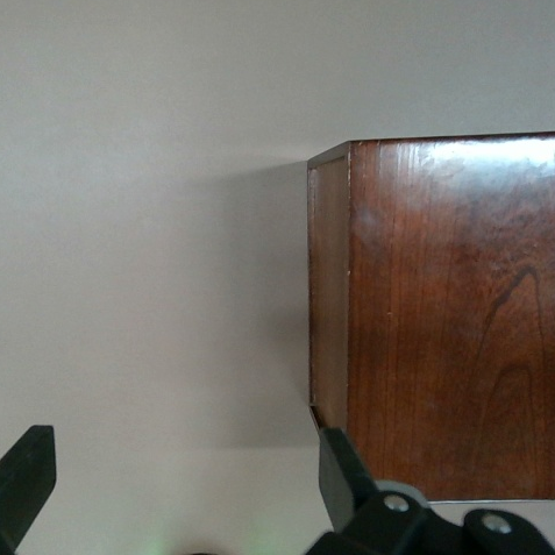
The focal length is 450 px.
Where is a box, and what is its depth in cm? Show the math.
Position in the image: (457, 310)
Edges: (445, 139), (445, 498)
Apparent span = 498 − 139 = 359 px
Real span ≈ 33.6 cm
Distance from the camera = focal length × real span / apparent span = 450 × 33.6 / 359 = 42.1 cm
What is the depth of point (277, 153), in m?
0.59
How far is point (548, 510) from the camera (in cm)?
66.6
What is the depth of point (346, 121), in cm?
57.6
